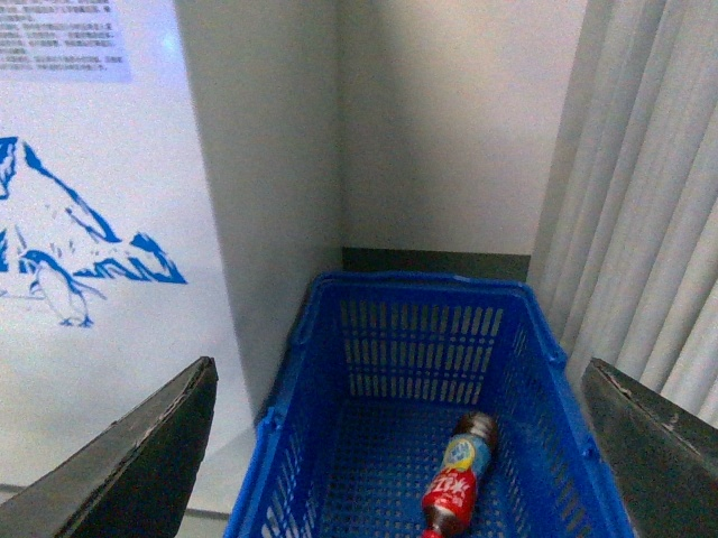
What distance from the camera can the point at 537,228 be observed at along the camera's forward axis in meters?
0.848

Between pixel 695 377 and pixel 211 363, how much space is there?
1.552 feet

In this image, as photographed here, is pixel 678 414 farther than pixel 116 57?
No

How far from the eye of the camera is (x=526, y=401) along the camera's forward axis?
57.8cm

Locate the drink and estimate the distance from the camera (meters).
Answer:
[458, 490], 0.586 meters

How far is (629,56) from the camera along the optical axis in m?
0.515

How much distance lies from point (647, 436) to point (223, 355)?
0.363 m

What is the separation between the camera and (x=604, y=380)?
92 millimetres

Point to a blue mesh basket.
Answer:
[394,304]

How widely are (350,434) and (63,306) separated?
48.2 cm

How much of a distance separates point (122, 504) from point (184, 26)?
0.275 m

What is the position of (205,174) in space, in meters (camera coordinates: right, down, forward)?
(-0.105, -0.069, 0.306)

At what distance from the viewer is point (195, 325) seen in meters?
0.379

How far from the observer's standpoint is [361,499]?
2.100 feet

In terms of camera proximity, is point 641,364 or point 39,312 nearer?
point 39,312

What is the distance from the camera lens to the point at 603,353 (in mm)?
603

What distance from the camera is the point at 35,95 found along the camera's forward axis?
283 millimetres

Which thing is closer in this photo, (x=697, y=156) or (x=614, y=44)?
(x=697, y=156)

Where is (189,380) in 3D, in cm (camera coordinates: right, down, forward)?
(-3.3, 2.1, 8.8)
